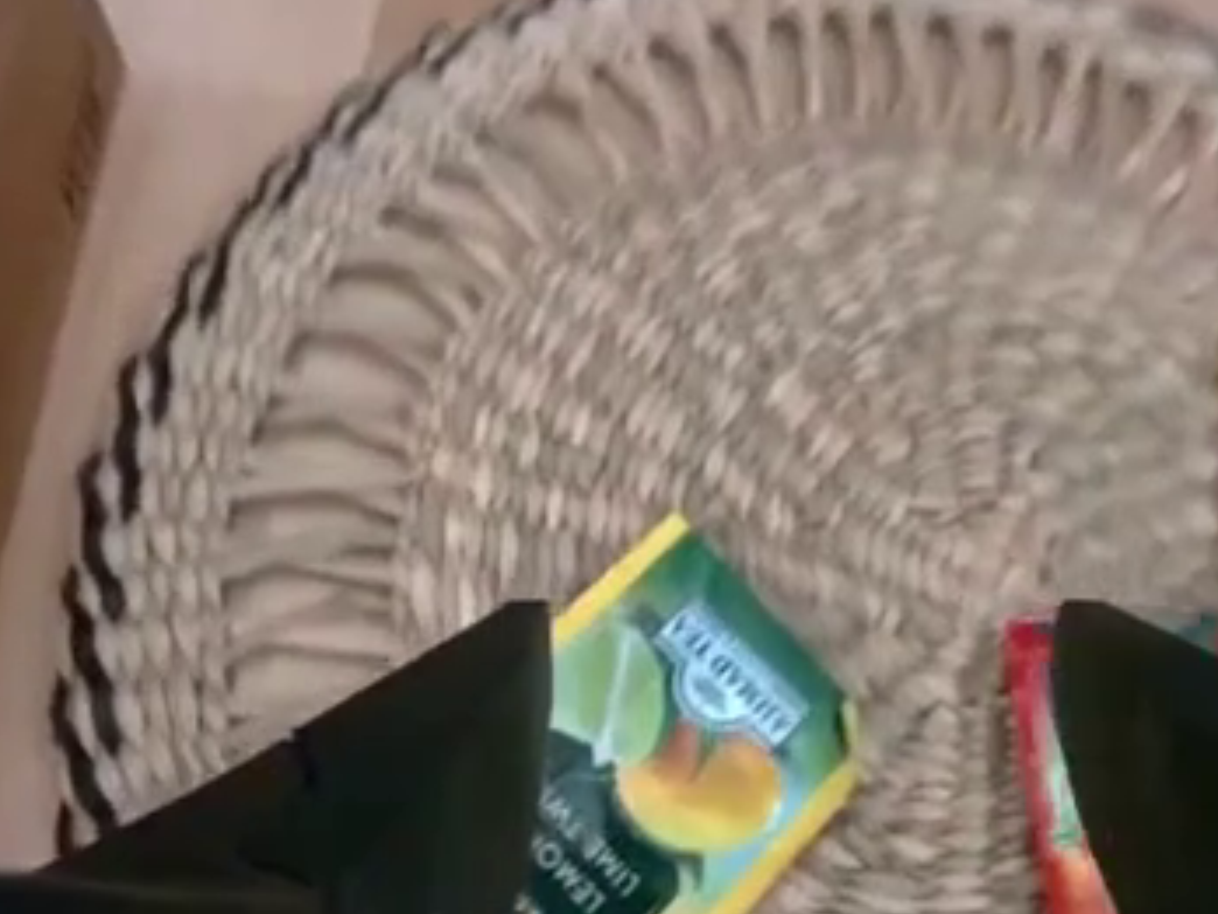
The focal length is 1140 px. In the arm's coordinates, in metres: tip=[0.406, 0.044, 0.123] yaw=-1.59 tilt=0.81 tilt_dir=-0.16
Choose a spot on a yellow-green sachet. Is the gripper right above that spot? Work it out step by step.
Yellow-green sachet: at (670, 751)
Going straight down, the gripper lands at: (672, 836)
Offset right in the picture ≈ -0.001 m
Offset up in the picture ≈ 0.016 m
Picture right, in the arm's axes = (cos(yaw), sin(yaw)) = (cos(-1.59), sin(-1.59)) = (-0.019, -1.000)
Picture up, in the arm's axes = (-sin(yaw), cos(yaw)) = (1.000, -0.019)
Move = offset right × picture right + offset up × picture up = -0.001 × (-0.019, -1.000) + 0.016 × (1.000, -0.019) = (0.016, 0.001) m
New position = tip + move = (0.406, 0.044) + (0.016, 0.001) = (0.422, 0.045) m
Length of the move = √(0.016² + 0.001²) = 0.016 m
Lined up (within 0.02 m)? 0.016 < 0.02, so yes
